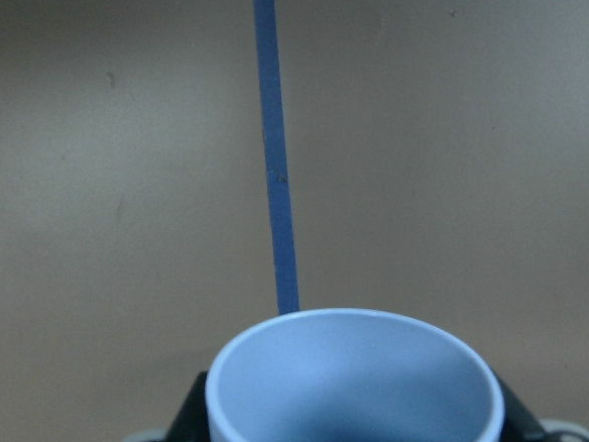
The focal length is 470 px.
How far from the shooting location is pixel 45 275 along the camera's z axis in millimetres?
218

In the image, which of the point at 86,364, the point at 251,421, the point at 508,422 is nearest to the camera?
the point at 508,422

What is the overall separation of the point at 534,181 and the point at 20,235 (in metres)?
0.24

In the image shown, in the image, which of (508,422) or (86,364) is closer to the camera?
(508,422)

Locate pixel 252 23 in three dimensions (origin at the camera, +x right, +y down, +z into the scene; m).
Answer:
(-0.020, -0.095, 0.225)

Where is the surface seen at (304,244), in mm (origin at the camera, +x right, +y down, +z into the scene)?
(5, 11, 223)

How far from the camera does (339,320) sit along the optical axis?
0.17 meters

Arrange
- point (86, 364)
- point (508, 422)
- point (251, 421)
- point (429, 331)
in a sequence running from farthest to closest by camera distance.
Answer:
point (86, 364), point (429, 331), point (251, 421), point (508, 422)

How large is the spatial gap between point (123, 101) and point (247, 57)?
6.2cm

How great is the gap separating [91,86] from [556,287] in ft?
0.80

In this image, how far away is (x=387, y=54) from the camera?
0.23 m

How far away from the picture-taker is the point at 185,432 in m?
0.12

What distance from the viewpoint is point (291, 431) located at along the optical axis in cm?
14.1

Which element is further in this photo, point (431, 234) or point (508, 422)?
point (431, 234)

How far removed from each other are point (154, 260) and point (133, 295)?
0.02 meters

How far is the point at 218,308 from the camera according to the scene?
0.22 metres

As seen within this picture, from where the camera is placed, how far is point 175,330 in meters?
0.22

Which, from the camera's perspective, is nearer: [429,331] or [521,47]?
[429,331]

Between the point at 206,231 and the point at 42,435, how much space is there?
0.12 meters

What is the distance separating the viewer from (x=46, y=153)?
0.22 m

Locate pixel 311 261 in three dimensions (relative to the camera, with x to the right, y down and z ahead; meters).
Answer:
(0.008, 0.019, 0.222)

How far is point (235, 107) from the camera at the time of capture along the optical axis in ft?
0.73

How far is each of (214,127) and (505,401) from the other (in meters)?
0.17
